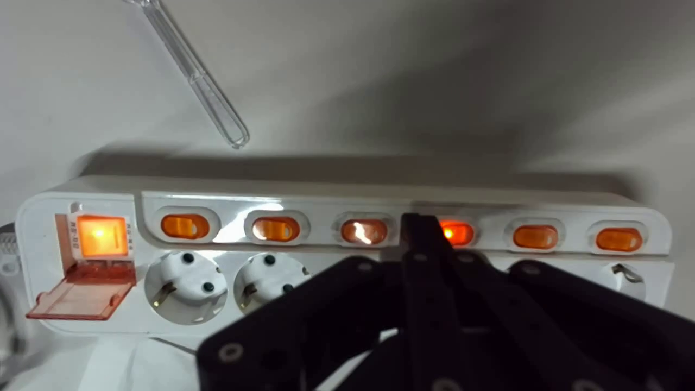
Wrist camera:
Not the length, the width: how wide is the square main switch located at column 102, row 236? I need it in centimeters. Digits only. 2.3
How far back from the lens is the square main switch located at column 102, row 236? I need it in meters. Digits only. 0.186
